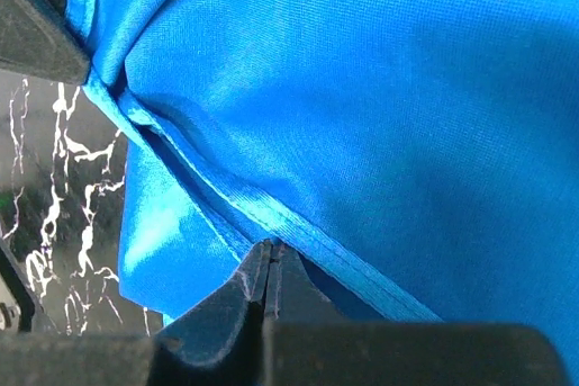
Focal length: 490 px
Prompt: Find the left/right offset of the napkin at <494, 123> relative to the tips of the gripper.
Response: Right 2.0 inches.

